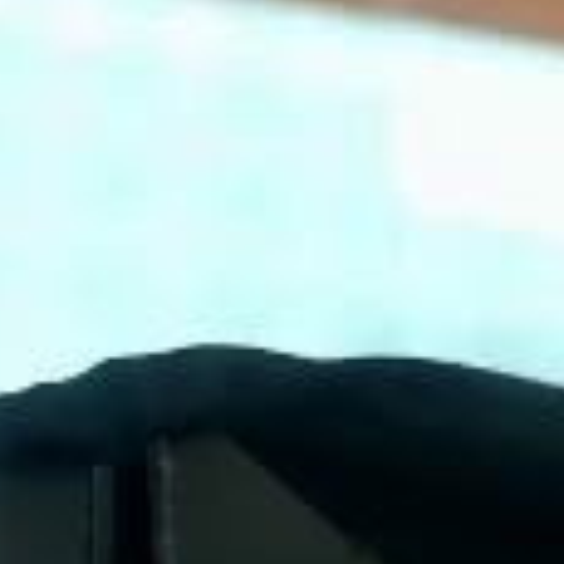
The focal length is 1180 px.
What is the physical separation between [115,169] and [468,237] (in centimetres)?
20.7

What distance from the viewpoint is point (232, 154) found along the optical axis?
2.229ft

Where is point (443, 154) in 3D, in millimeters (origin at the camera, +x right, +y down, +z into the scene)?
(95, -76, 713)

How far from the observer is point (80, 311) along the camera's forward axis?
61.1 cm

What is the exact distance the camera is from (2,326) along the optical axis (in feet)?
1.953

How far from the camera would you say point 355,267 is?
667 millimetres

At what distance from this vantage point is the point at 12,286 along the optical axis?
60.7cm

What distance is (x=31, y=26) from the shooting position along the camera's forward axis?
2.244 feet

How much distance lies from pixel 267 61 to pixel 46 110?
0.141 m

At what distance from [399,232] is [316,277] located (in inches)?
2.38

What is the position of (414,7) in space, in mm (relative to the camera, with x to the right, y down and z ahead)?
(84, -175, 761)

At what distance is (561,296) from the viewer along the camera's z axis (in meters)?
0.695

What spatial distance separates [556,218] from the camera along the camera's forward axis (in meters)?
0.716

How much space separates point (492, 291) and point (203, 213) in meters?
0.170

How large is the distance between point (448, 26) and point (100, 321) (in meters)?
0.309

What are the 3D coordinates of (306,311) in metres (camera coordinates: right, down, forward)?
(0.013, 0.016, 0.647)

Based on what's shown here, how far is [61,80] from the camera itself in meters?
0.673

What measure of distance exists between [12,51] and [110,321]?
18.0 centimetres
